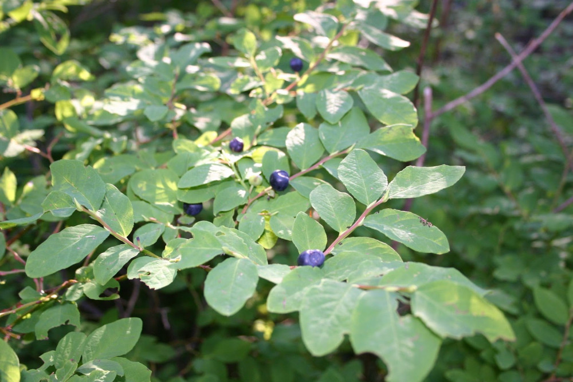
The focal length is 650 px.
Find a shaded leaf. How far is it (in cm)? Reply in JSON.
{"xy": [408, 231], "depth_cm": 27.1}
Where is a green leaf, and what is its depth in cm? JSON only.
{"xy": [458, 312], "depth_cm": 22.0}
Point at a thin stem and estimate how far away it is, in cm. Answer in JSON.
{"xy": [297, 175], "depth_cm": 31.7}
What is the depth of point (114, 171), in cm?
33.6
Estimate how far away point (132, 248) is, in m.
0.281
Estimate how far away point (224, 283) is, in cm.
24.2
